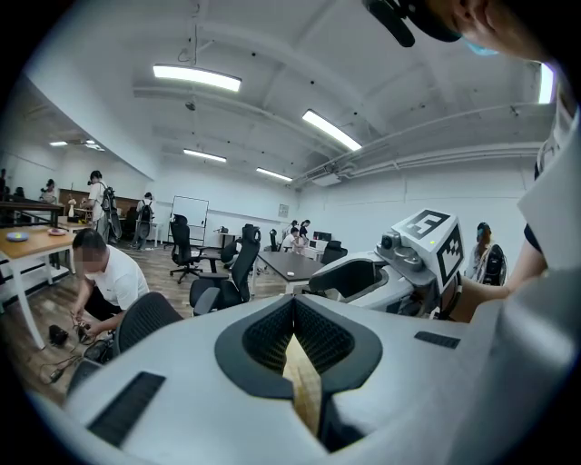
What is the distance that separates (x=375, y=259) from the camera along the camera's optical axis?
18.4 cm

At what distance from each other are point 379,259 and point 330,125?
2603 mm

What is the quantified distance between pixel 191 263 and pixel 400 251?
3.218 m

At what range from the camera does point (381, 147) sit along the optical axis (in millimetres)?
2756

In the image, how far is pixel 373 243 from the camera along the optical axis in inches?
130.92

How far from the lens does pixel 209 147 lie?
157.13 inches

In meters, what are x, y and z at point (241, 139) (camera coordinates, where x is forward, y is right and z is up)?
(3.670, -1.542, 2.820)

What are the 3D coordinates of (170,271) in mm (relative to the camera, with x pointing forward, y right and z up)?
(2148, -2421, -820)

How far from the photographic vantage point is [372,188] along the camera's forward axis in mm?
3547

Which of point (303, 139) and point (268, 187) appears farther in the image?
point (268, 187)

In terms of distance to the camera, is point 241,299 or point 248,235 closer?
point 241,299

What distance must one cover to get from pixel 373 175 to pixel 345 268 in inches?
173.39

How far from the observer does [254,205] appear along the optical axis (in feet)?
18.264

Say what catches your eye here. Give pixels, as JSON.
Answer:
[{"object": "yellow strip", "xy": [302, 382]}]

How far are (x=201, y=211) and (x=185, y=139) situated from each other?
8.523 feet

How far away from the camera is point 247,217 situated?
548.0cm

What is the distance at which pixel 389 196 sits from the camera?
10.117ft

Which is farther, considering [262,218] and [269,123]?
[262,218]
